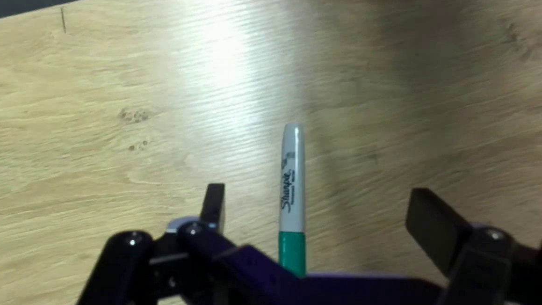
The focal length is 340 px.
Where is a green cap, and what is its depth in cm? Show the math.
Pixel: (292, 251)
Endpoints: (278, 254), (305, 253)
Span in pixels = sqrt((305 - 278)^2 + (254 - 253)^2) = 27 px
Real span: about 2.1 cm
Depth = focal length * real span / span in pixels = 340 * 2.1 / 27 = 26.4 cm
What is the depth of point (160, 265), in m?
0.111
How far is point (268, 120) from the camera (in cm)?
29.0
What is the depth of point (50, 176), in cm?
29.1
